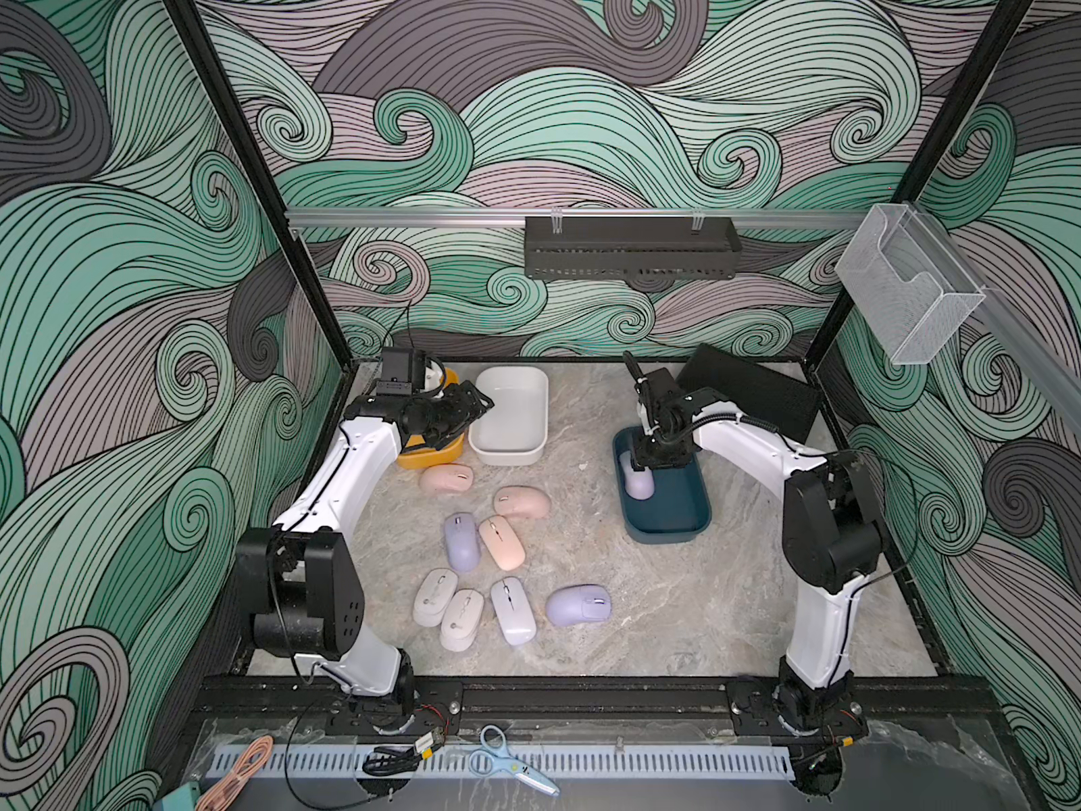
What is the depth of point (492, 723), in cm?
73.3
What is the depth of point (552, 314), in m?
1.18
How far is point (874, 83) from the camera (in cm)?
80.1
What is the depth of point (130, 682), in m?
0.65
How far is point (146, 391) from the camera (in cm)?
67.8
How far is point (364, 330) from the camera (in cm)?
121.7
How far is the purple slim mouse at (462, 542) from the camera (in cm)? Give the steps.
Edges: (462, 513), (462, 572)
Physical size ≈ 10.5 cm
Apparent size = 572 − 513 = 59 px
Focal length ≈ 490 px
Distance = focal length × physical size ÷ apparent size = 490 × 10.5 ÷ 59 = 87.2 cm
